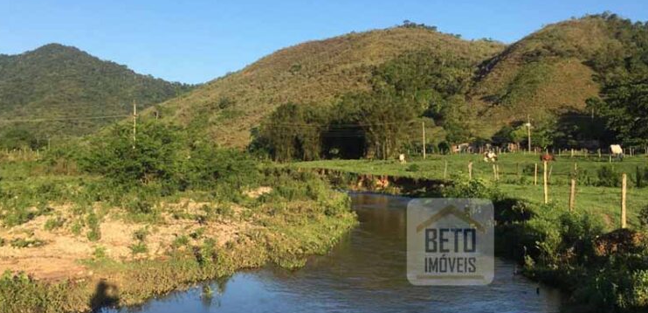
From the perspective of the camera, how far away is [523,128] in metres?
59.2

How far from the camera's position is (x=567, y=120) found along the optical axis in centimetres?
6387

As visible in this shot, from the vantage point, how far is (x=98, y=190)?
26615mm

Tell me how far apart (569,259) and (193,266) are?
924 cm

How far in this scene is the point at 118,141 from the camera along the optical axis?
29.8 meters

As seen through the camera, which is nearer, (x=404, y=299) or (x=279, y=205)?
(x=404, y=299)

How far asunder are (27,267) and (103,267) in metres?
1.65

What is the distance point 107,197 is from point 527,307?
18.0 metres

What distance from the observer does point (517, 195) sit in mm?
24789

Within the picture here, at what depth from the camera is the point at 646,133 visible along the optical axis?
142 feet

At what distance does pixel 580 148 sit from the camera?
5345 centimetres

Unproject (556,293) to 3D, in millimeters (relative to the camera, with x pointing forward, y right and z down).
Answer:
(14130, 5321, 3126)

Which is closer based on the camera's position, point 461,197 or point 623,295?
point 623,295

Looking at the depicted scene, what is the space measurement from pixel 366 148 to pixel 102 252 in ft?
148

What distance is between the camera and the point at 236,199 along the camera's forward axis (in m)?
25.6

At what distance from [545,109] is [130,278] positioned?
63.6 meters

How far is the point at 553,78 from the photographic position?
78.4m

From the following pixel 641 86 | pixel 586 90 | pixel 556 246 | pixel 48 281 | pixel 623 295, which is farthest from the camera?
pixel 586 90

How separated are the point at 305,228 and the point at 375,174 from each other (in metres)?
20.4

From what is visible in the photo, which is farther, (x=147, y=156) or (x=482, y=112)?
(x=482, y=112)

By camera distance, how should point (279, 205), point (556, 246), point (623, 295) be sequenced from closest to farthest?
point (623, 295) → point (556, 246) → point (279, 205)

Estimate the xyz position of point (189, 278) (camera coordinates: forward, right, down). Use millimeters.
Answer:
(14679, -3203, 2911)

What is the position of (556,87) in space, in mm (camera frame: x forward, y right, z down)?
(75586, 28412, -8367)
